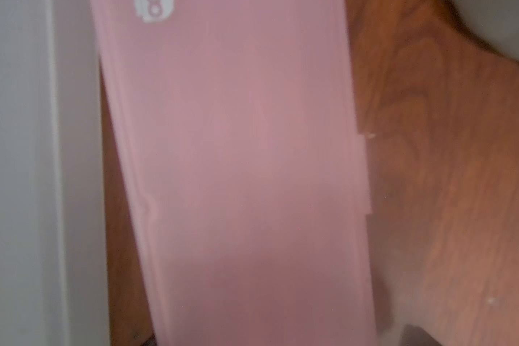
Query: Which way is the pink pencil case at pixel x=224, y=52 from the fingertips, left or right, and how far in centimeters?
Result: left: 2.1
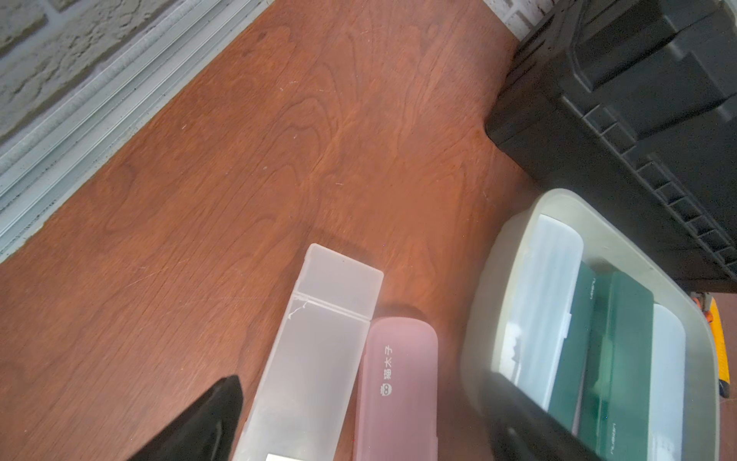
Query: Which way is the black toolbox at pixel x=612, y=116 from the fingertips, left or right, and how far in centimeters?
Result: right: 23.8
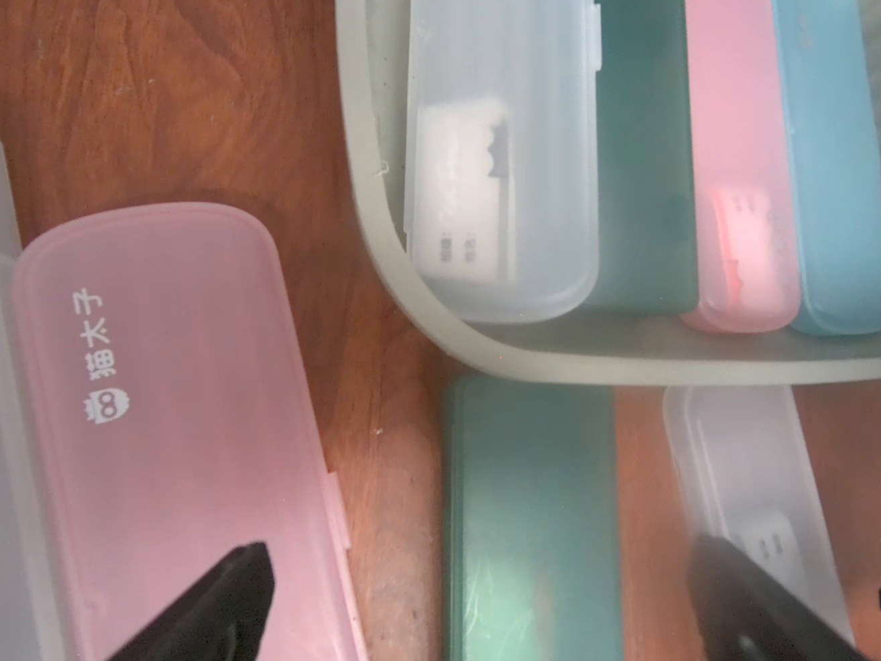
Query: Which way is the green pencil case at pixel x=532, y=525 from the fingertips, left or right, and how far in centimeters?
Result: right: 1.8
